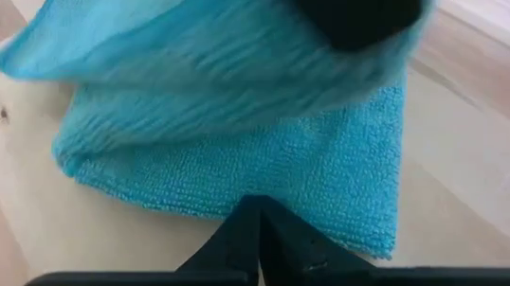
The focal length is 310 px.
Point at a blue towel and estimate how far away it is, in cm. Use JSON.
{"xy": [224, 110], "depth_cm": 9.7}
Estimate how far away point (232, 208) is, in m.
0.111
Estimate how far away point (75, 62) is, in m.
0.109
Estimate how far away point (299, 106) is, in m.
0.096
